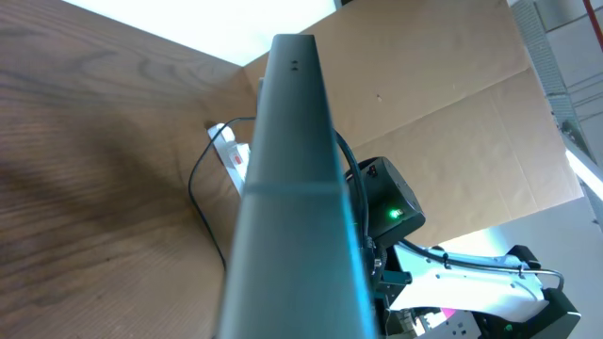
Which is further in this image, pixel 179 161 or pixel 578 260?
pixel 578 260

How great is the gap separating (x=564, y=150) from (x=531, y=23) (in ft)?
8.780

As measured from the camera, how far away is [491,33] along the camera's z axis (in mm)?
845

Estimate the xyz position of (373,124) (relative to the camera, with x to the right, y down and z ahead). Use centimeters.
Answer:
(21.8, -14.2, 96.3)

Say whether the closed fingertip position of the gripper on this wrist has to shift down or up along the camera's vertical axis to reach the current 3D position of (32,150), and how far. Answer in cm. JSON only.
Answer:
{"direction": "up", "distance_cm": 5.4}

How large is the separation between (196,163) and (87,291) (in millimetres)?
296

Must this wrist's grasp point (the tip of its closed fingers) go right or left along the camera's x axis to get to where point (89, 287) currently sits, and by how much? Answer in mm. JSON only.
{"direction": "left", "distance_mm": 209}

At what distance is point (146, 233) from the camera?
1.271 ft

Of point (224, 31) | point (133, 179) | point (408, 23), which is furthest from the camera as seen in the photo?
point (408, 23)

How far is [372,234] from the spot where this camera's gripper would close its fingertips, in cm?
17.8

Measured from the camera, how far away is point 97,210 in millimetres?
339

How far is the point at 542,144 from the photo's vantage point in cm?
85.6

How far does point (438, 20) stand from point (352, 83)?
11.64 inches

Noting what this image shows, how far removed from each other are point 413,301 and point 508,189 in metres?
0.773

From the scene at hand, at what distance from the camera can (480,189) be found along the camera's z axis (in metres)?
0.924

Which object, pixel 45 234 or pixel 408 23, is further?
pixel 408 23

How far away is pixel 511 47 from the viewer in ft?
2.750

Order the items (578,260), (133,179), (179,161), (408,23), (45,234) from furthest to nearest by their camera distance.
(578,260), (408,23), (179,161), (133,179), (45,234)

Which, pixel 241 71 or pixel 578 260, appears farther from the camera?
pixel 578 260

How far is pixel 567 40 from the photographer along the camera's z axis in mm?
2650

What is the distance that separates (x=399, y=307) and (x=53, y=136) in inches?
16.12

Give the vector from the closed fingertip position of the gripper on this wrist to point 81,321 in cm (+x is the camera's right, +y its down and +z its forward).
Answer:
(-20.3, 10.5, 18.2)

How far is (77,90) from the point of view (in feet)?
1.257

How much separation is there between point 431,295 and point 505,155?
0.752 metres

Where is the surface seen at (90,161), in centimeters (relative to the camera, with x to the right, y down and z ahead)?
(-25.2, -1.0, 35.8)

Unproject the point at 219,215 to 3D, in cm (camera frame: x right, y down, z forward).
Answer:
(-15.4, 8.2, 55.6)

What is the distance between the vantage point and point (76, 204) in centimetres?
31.9
